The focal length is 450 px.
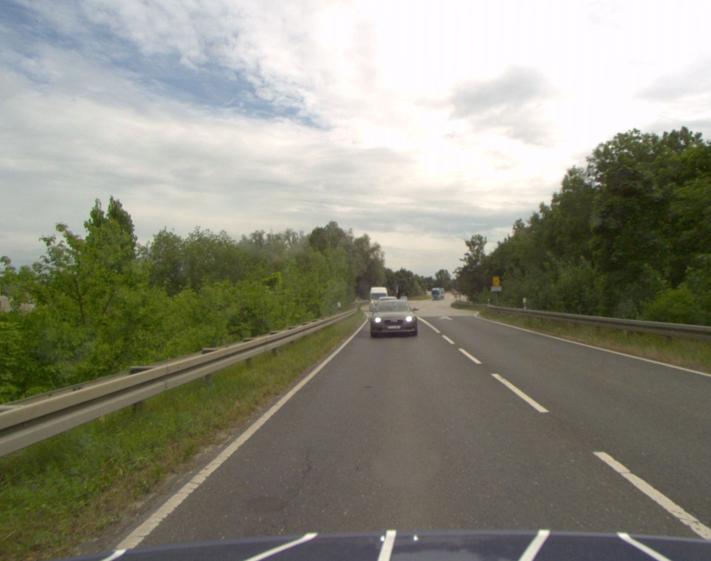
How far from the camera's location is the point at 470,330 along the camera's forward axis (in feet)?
67.5

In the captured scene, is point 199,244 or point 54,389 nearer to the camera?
point 54,389

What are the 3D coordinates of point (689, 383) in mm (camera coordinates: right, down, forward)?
(5932, 1825, 7408)

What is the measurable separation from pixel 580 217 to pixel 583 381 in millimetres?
25332

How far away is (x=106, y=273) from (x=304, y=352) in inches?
211

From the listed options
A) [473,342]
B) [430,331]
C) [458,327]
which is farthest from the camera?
[458,327]

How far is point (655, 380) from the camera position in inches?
307

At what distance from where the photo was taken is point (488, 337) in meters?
16.7

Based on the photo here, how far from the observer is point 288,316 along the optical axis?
19.8 m

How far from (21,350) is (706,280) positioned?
55.9 feet

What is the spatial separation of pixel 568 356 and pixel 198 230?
21372 mm

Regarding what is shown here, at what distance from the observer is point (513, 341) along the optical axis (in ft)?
49.0

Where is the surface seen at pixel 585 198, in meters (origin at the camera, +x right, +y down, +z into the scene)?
(15.46, -5.41, 29.21)

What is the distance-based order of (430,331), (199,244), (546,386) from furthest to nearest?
(199,244), (430,331), (546,386)

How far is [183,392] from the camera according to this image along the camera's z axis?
18.9ft

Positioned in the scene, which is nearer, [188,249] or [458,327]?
[458,327]

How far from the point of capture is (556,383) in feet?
25.8

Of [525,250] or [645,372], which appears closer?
[645,372]

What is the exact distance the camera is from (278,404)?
720 centimetres

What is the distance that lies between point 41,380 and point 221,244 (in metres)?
19.1

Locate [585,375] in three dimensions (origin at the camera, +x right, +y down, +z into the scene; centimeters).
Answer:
(468, 192, 864)

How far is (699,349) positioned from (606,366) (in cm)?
219

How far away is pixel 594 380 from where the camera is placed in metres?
8.10
